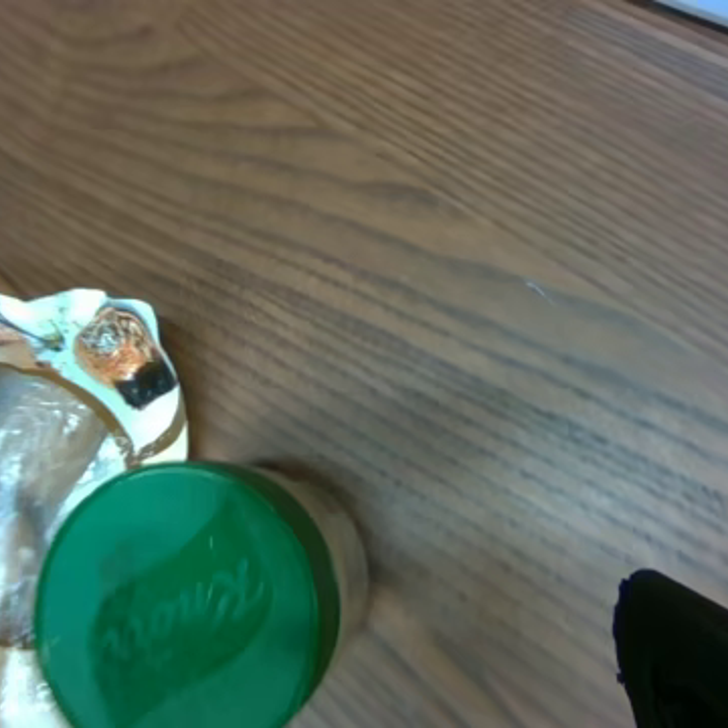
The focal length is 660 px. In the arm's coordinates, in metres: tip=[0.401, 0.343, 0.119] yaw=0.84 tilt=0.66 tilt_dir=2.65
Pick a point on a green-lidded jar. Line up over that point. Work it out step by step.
Green-lidded jar: pixel (203, 595)
Spot straight below the gripper: (354, 561)
Gap right in the picture ~ -0.029 m
Gap up in the picture ~ -0.005 m
Picture right, in the arm's axes = (cos(yaw), sin(yaw)) = (cos(0.84), sin(0.84)) = (0.667, 0.745)
Picture up, in the arm's axes = (-sin(yaw), cos(yaw)) = (-0.745, 0.667)
Move = gap right * picture right + gap up * picture up = -0.029 * (0.667, 0.745) + (-0.005) * (-0.745, 0.667) = (-0.016, -0.025) m
Goal = tip + move = (0.401, 0.343) + (-0.016, -0.025) = (0.385, 0.318) m
Length of the move = sqrt((-0.016)**2 + (-0.025)**2) = 0.030 m
Lined up to begin with (within 0.02 m)? 0.030 >= 0.02, so no
